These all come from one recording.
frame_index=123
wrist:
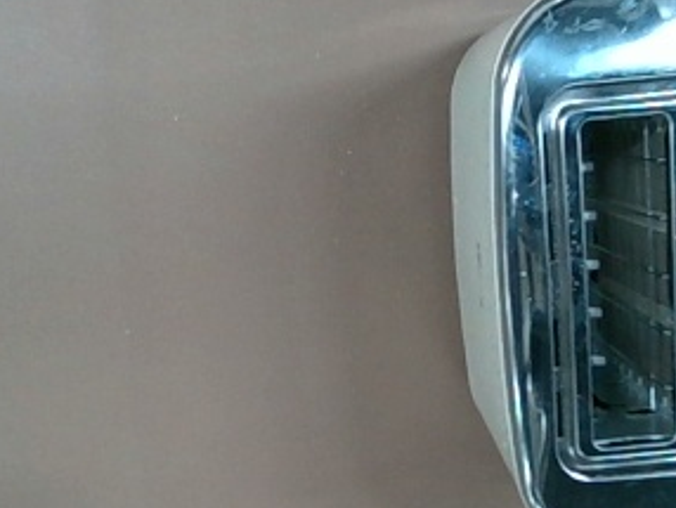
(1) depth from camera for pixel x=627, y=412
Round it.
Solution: 41 centimeters
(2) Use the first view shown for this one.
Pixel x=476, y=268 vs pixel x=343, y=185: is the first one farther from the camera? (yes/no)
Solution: no
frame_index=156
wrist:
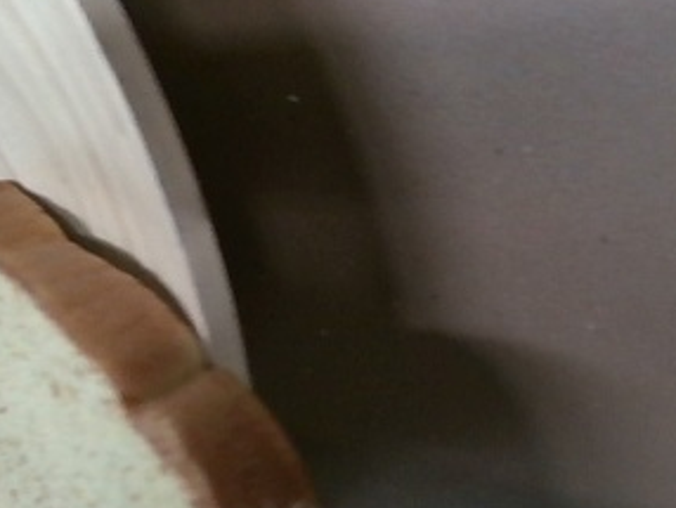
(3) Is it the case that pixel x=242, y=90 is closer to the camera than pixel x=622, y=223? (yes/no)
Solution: no
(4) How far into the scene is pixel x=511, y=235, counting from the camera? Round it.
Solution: 16 centimeters
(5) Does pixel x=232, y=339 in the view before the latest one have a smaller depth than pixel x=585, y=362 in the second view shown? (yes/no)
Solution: no
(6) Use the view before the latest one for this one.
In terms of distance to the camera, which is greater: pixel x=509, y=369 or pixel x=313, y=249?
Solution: pixel x=313, y=249
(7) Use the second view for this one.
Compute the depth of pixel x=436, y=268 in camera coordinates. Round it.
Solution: 17 centimeters
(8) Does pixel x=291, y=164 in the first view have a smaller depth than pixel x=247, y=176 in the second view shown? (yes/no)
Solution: no
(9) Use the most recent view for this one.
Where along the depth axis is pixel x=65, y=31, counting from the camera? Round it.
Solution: 16 centimeters
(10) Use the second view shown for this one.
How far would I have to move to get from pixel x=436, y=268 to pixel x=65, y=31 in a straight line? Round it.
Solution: 8 centimeters
